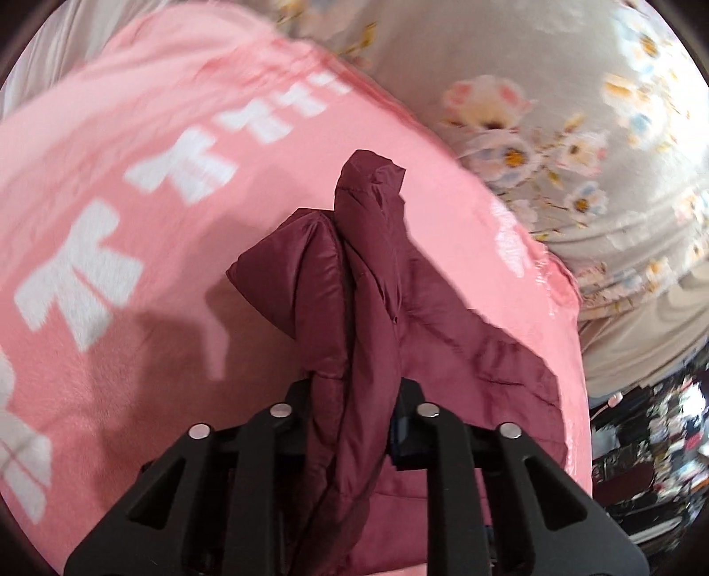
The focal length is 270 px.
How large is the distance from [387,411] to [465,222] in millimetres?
509

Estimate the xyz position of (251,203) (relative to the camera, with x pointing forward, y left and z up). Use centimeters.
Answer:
(23.3, 9.6, 7.8)

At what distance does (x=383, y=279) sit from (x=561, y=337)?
2.570ft

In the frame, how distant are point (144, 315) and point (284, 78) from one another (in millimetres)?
482

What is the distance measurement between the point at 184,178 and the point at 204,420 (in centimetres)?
20.2

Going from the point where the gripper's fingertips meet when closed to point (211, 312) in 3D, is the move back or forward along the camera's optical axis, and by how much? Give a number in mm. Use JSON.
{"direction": "forward", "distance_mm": 37}

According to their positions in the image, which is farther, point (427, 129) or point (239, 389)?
point (427, 129)

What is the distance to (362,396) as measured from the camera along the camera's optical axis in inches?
3.23

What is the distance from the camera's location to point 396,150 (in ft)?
1.584

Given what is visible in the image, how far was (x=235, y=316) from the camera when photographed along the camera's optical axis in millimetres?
176

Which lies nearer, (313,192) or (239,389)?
(239,389)

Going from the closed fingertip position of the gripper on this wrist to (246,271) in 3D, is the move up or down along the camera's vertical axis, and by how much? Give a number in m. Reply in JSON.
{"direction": "up", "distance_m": 0.042}

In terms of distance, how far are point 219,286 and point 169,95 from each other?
1.004ft

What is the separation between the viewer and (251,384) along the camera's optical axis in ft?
0.522

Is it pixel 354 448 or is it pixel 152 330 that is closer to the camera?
pixel 354 448

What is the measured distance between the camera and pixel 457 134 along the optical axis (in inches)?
22.37

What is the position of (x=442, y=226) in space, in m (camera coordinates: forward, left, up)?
(0.442, -0.151, 0.104)

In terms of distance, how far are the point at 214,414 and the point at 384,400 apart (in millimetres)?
115

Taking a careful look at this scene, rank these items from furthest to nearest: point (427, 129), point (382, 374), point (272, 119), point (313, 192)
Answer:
point (427, 129), point (272, 119), point (313, 192), point (382, 374)

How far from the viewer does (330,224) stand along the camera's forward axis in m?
0.122

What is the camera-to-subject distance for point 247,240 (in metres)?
0.213

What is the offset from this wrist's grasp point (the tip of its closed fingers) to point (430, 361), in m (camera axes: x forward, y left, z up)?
(0.120, -0.074, -0.037)

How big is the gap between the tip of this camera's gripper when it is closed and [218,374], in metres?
0.089

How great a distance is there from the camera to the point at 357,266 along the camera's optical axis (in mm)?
109

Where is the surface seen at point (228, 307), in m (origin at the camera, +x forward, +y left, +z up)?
(0.176, 0.088, -0.014)

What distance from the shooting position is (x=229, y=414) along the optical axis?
141 mm

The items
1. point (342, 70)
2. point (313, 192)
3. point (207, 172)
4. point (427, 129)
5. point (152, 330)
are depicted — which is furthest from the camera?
point (427, 129)
